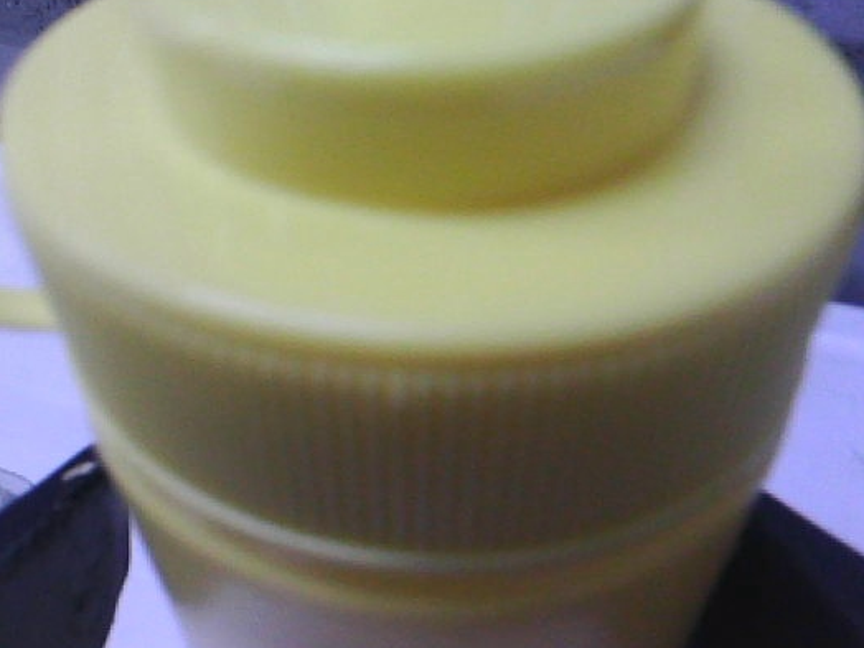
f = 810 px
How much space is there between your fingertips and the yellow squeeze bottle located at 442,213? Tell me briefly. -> 7.6 centimetres away.
